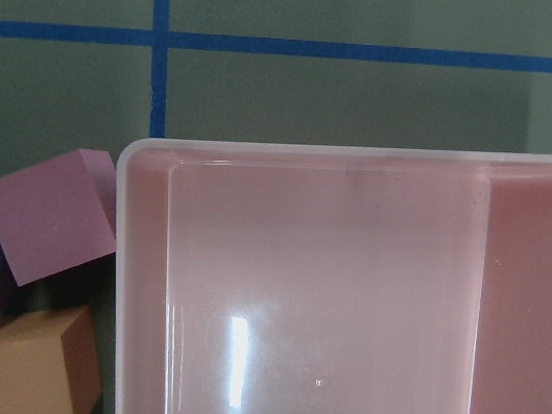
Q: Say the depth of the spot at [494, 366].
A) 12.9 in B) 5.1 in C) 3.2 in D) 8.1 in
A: A
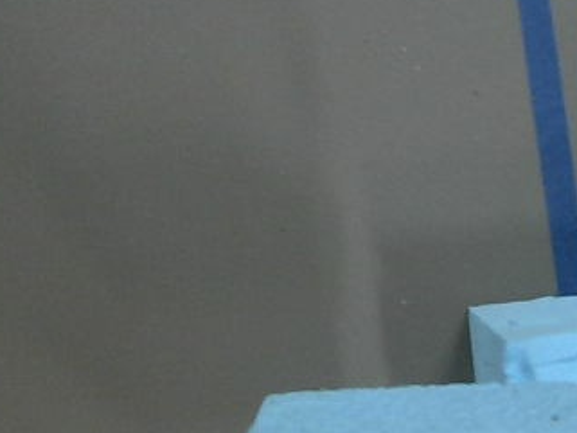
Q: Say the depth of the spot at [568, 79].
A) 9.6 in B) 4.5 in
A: A
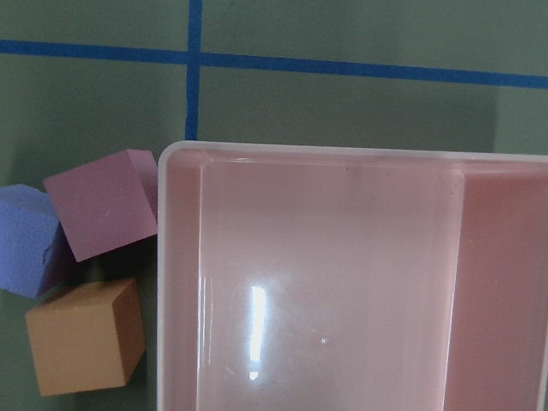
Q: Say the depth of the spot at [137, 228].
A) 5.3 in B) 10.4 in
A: B
